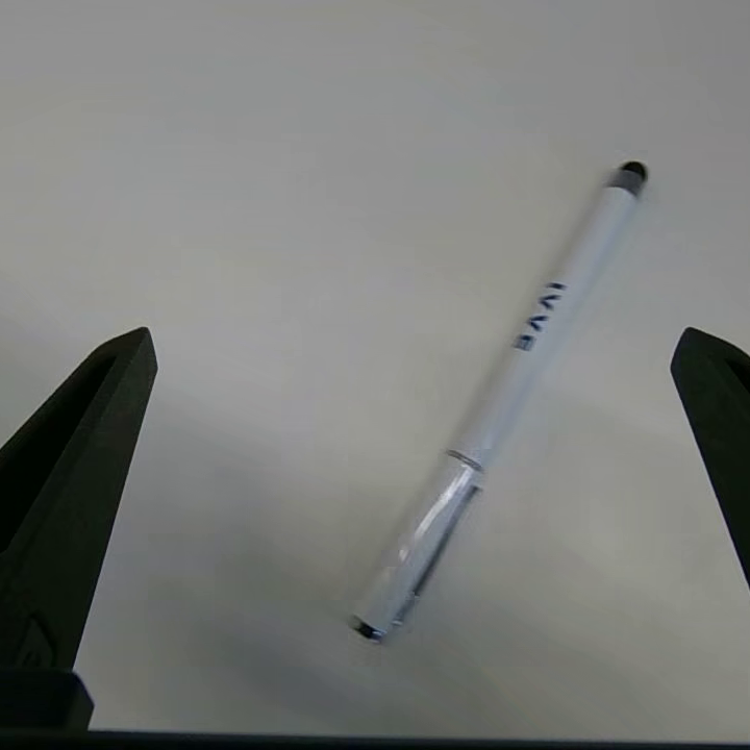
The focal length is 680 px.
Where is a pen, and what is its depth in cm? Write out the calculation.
Location: (503, 401)
Edges: (364, 637), (641, 164)
Span in the image = √((641 - 364)² + (637 - 164)²) = 548 px
Physical span ≈ 17.3 cm
Distance from the camera = focal length × physical span / span in the image = 680 × 17.3 / 548 = 21.5 cm
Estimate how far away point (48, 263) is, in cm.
22.0
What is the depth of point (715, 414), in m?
0.112
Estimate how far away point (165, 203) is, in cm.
22.5
